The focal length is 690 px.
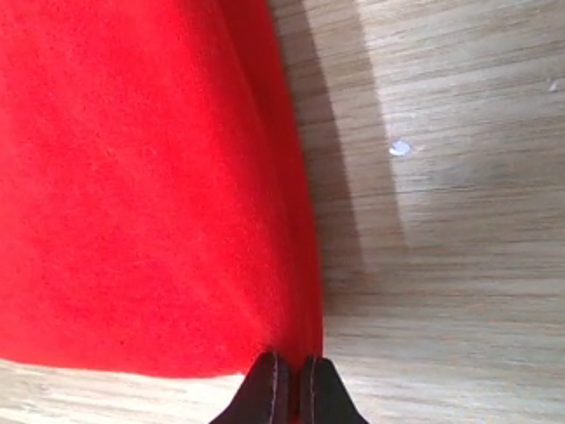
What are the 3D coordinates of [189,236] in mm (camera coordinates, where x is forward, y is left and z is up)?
(151, 20, -6)

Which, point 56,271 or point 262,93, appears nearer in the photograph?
point 262,93

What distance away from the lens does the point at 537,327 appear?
13.0 cm

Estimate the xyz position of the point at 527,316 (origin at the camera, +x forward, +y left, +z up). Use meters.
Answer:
(0.130, -0.048, -0.020)

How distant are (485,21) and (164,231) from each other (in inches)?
3.22

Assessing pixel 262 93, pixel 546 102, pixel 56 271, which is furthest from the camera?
pixel 56 271

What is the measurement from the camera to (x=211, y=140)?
0.135m

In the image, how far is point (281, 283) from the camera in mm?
140

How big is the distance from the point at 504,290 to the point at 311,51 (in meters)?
0.059

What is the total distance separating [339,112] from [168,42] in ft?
0.113

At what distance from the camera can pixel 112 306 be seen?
183 millimetres

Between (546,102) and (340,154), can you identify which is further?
(340,154)

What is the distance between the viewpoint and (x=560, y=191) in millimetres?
117

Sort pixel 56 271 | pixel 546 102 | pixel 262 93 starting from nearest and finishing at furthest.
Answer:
pixel 546 102 → pixel 262 93 → pixel 56 271

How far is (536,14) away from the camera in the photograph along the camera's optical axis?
0.354ft

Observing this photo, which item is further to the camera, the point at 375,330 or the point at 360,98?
the point at 375,330

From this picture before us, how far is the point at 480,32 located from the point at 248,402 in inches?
2.79

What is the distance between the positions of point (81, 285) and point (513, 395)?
0.379 ft

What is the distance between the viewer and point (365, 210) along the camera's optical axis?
141mm

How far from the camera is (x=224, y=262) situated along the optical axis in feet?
0.484

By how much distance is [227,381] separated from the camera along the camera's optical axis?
0.630ft

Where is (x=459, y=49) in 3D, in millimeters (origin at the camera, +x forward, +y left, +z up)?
(117, -30, 27)
